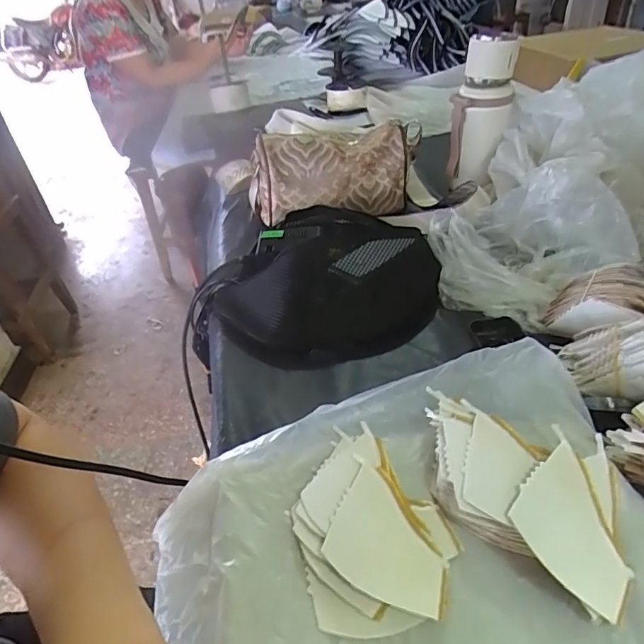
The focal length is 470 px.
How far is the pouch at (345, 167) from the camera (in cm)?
71.0
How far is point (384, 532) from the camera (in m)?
0.312
